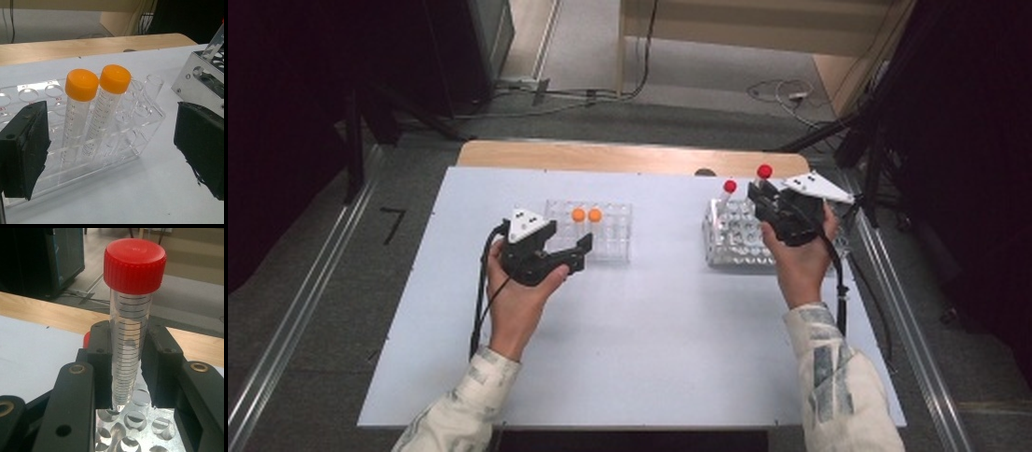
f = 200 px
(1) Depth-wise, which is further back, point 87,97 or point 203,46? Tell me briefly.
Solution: Farther: point 203,46
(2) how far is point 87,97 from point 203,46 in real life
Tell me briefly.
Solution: It comes to 52.2 centimeters.
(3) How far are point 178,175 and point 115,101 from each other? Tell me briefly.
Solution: The distance is about 14.7 centimeters.
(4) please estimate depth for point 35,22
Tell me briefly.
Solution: Roughly 195.7 centimeters from the viewpoint.
